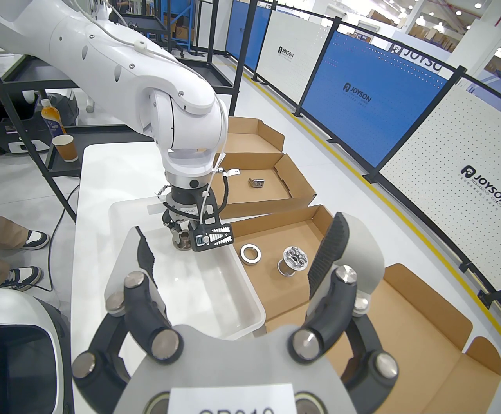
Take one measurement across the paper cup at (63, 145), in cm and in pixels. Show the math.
True span ≈ 9.2 cm
Opposite edges: (61, 134), (67, 161)
Span in the image = √((67 − 61)² + (161 − 134)²) = 28 px
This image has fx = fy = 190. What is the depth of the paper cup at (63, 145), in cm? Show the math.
Distance from the camera = focal length × true span ÷ span in the image = 190 × 9.2 ÷ 28 = 62.4 cm
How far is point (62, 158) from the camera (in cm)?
63.2
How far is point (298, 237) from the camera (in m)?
0.50
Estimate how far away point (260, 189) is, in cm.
57.3
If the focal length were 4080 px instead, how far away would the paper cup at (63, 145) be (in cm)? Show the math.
Distance from the camera = focal length × true span ÷ span in the image = 4080 × 9.2 ÷ 28 = 1340.6 cm
